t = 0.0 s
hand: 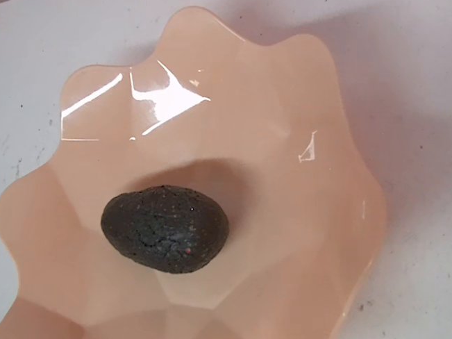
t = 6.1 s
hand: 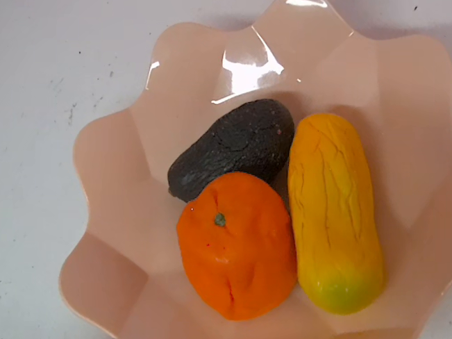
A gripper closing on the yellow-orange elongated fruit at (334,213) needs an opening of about 1.9 inches.
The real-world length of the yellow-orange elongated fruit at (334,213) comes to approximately 4.4 inches.
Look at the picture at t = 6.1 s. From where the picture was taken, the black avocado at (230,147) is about 11.8 inches away.
